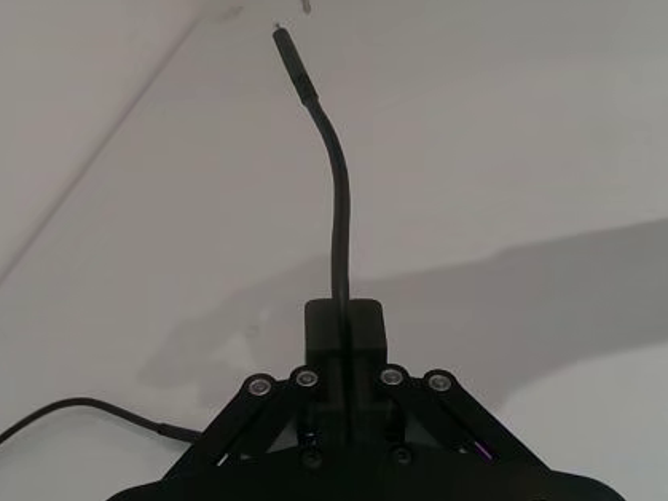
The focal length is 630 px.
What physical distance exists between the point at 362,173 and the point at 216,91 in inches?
9.19

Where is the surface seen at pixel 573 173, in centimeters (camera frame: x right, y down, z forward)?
(14.8, -4.8, 39.2)

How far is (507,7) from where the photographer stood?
55.6cm

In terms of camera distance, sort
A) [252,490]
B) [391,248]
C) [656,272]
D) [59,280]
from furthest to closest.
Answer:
[59,280] > [391,248] > [656,272] > [252,490]

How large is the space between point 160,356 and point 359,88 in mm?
289

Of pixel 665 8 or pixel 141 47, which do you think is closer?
pixel 665 8

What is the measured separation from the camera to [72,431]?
1.174 feet

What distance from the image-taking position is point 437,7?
59.9cm

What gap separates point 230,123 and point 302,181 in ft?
0.429

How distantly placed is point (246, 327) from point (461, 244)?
0.448 ft

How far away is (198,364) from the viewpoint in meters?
0.358

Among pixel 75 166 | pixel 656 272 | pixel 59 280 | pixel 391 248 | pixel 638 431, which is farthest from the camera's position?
pixel 75 166

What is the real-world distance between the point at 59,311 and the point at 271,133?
22.0cm

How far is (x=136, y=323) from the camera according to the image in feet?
1.302

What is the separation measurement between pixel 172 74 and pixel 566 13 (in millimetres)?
393

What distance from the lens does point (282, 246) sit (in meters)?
0.415

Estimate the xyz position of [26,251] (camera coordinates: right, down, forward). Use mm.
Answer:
(-255, 1, 512)

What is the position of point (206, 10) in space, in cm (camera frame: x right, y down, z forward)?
(-15.9, -29.9, 77.8)

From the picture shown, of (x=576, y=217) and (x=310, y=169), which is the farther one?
(x=310, y=169)

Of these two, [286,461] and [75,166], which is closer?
[286,461]

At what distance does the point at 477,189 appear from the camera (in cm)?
40.5

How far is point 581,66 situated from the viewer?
464mm

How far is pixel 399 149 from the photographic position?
459mm
